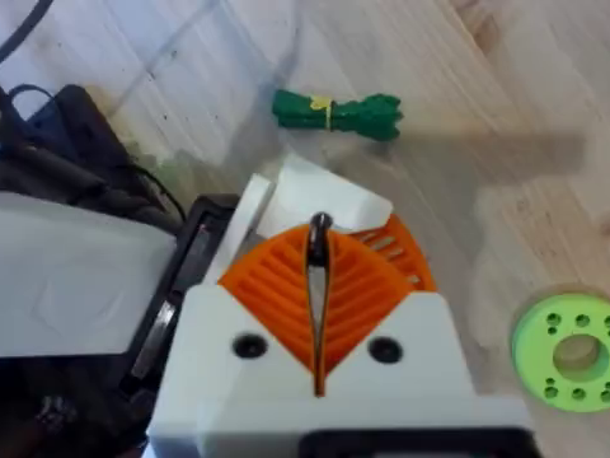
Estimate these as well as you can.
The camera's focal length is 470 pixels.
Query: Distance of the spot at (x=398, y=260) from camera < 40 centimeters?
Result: Yep
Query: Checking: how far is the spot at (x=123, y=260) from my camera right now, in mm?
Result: Approx. 187 millimeters
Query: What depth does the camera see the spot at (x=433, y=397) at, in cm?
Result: Approx. 10.1 centimeters
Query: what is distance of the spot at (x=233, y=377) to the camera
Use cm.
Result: Approx. 10.7 centimeters
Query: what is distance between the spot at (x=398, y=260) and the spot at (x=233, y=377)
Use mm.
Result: Approx. 134 millimeters
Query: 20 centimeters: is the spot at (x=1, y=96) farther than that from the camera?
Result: Yep
